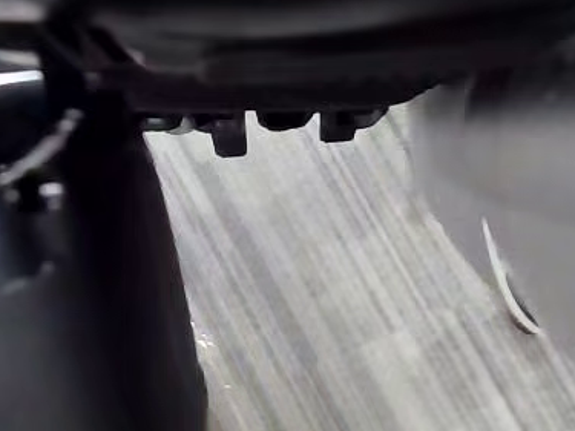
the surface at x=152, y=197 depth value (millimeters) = 66
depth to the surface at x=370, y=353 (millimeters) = 747
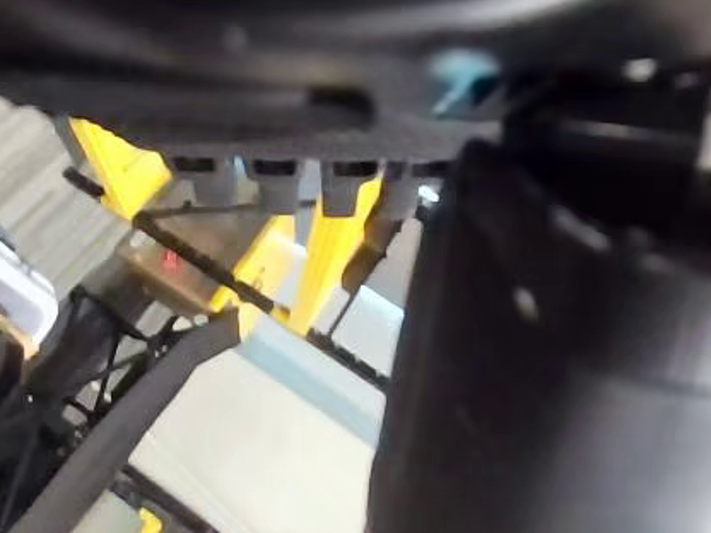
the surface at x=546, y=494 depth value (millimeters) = 49
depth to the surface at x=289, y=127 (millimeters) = 65
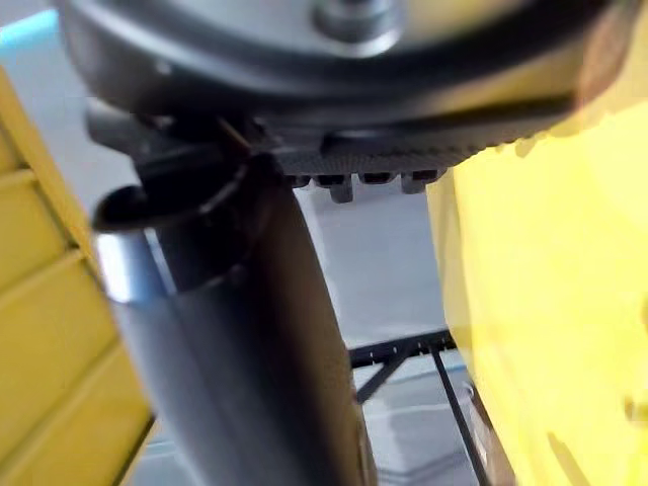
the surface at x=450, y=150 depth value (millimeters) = 75
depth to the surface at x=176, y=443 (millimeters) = 52
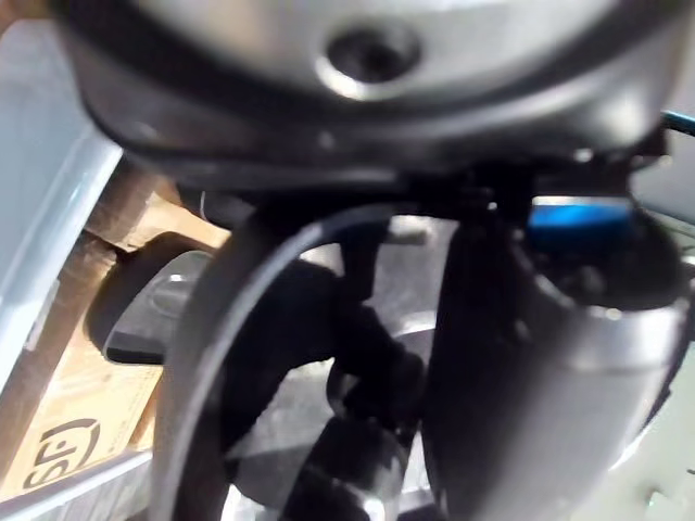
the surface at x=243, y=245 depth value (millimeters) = 66
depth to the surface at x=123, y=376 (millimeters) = 387
